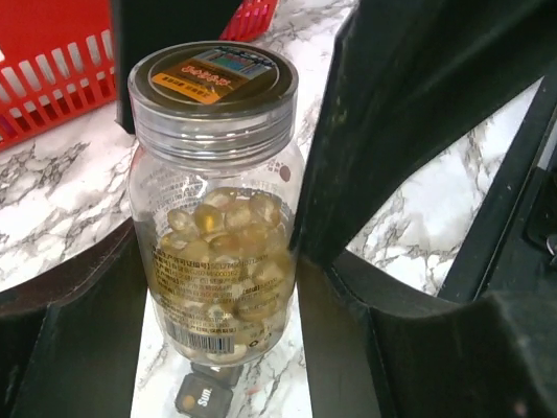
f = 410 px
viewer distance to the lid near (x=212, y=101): 3.2 inches
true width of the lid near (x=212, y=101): 1.4 inches
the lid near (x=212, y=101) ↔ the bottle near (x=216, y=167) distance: 0.6 inches
